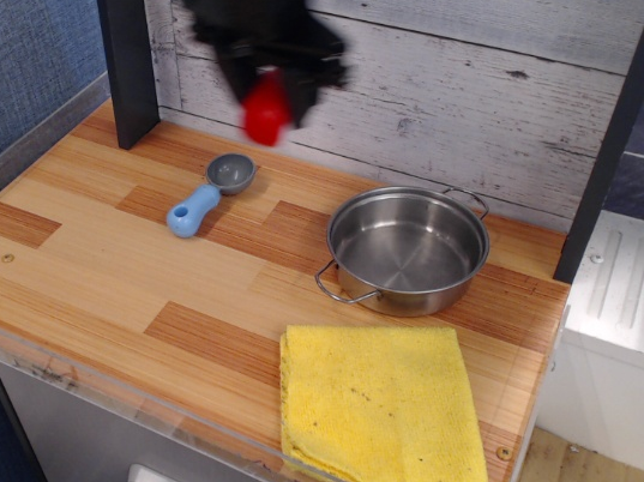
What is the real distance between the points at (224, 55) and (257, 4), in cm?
5.2
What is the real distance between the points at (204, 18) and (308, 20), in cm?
6.9
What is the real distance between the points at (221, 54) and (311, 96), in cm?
6.0
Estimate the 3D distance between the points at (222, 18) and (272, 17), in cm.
3.8
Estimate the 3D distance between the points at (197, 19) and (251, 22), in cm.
5.3
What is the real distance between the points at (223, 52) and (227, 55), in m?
0.003
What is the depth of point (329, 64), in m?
0.394
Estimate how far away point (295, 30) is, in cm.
38.5
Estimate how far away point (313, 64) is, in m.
0.396
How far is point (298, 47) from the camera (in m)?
0.379
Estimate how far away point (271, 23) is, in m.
0.375
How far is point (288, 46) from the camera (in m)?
0.381
